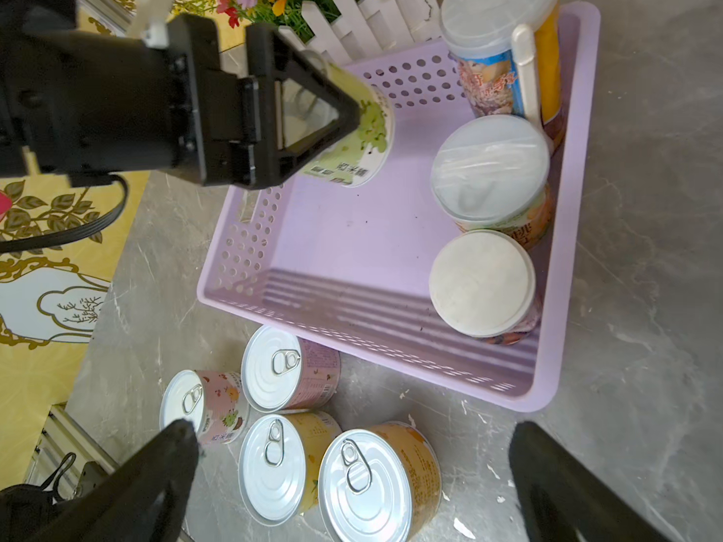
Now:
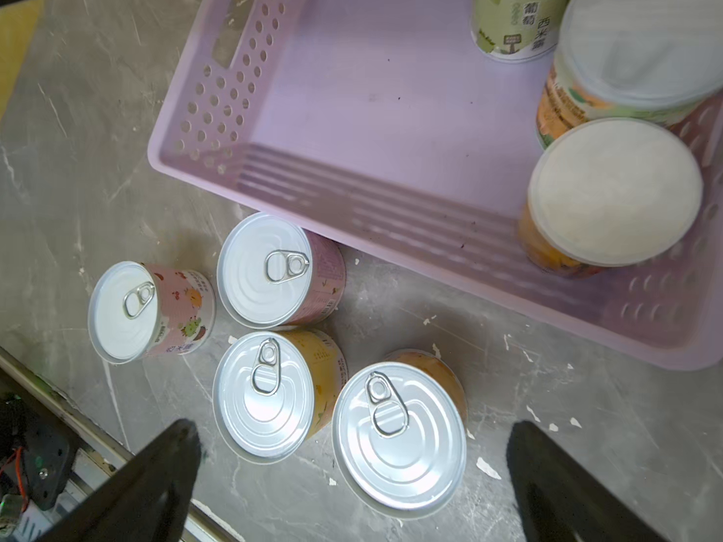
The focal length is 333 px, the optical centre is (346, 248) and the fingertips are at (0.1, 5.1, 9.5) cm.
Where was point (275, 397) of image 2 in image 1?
[280, 468]
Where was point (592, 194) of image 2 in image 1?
[464, 286]
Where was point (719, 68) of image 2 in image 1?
[520, 194]
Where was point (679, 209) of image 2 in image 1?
[519, 289]
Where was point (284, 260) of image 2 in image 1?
[284, 357]
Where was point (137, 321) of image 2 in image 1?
[191, 416]
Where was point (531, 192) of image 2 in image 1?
[430, 289]
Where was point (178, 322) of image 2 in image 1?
[220, 414]
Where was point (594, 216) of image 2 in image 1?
[467, 301]
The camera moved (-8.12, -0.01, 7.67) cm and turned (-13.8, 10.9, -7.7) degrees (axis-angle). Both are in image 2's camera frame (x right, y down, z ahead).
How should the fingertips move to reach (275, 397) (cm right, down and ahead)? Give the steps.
Same point in image 1: (280, 468)
Lens distortion: small
With the camera's turn undone = (280, 468) rotated by (13.8, -10.9, 7.7) degrees = (200, 363)
Parallax in x = 200 - 275 = -75 px
Pixels from centre = 200 - 346 = -146 px
Depth = (focal length × move right - pixels from centre × move ahead) / parallax = (333 × (-8.12) - (-146) × 7.67) / (-75) = (-2703.96 - (-1119.82)) / (-75) = -1584.14 / (-75) = 21.1 cm
Right of the camera ≈ -4.6 cm
Down from the camera ≈ 8.9 cm
Offset = (right, down, depth) - fingertips = (-4.6, 8.9, 21.1) - (0.1, 5.1, 9.5) = (-4.7, 3.8, 11.6) cm
Between the fingers? no
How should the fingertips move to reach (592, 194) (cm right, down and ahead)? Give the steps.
Same point in image 1: (464, 286)
Lens distortion: small
With the camera's turn undone = (464, 286) rotated by (13.8, -10.9, 7.7) degrees = (396, 216)
Parallax in x = 396 - 592 = -196 px
Pixels from centre = 396 - 346 = 50 px
Depth = (focal length × move right - pixels from centre × move ahead) / parallax = (333 × (-8.12) - 50 × 7.67) / (-196) = (-2703.96 - 383.5) / (-196) = -3087.46 / (-196) = 15.8 cm
Right of the camera = (x - centre x) × depth / focal length = (592 - 346) × 15.8 / 333 = 11.7 cm
Down from the camera = (y - centre y) × depth / focal length = (194 - 248) × 15.8 / 333 = -2.6 cm
Offset = (right, down, depth) - fingertips = (11.7, -2.6, 15.8) - (0.1, 5.1, 9.5) = (11.6, -7.7, 6.3) cm
Between the fingers? no
